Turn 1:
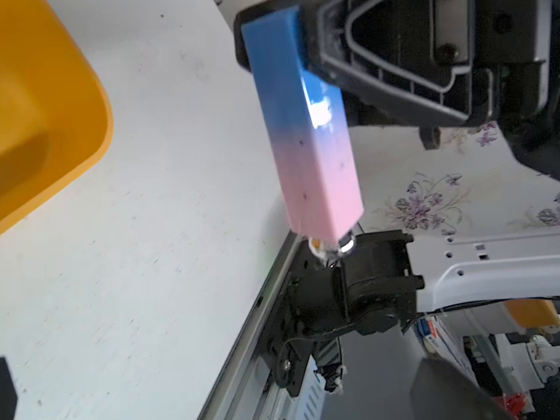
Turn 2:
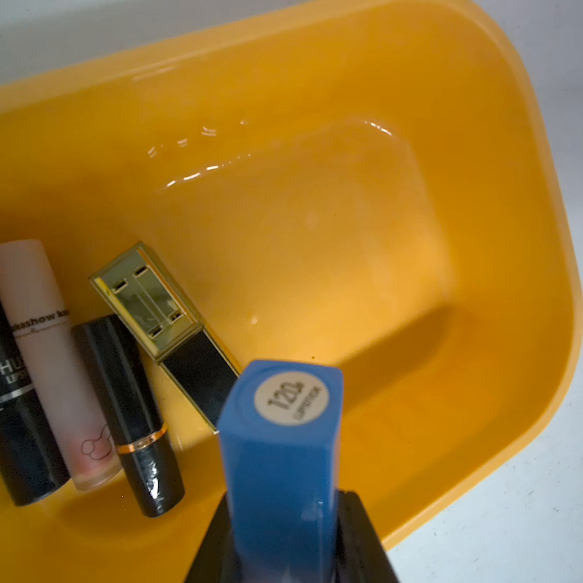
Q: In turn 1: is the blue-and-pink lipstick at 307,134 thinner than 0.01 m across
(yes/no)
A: no
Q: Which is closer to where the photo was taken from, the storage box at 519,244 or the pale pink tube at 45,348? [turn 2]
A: the pale pink tube
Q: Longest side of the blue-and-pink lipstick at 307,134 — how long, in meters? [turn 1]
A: 0.071 m
